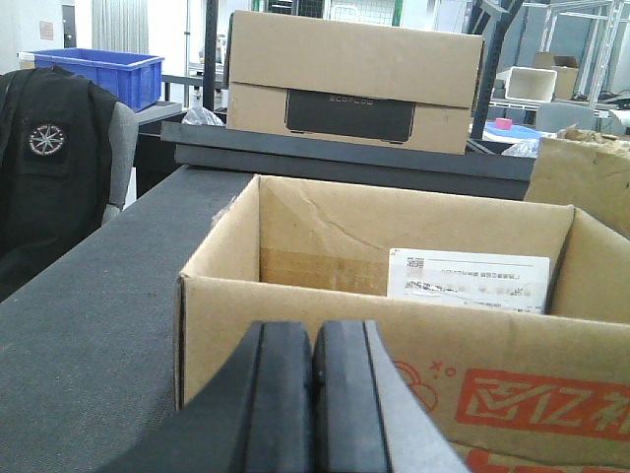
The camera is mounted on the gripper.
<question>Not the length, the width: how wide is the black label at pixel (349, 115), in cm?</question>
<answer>7.6</answer>
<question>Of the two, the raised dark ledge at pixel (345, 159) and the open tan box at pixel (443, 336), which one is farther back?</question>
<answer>raised dark ledge</answer>
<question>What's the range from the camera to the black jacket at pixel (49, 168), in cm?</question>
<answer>104.2</answer>
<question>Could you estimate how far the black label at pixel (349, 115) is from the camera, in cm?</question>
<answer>96.1</answer>
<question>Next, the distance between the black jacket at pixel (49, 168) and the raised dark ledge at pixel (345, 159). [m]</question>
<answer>0.630</answer>
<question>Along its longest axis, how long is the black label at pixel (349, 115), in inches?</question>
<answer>10.0</answer>
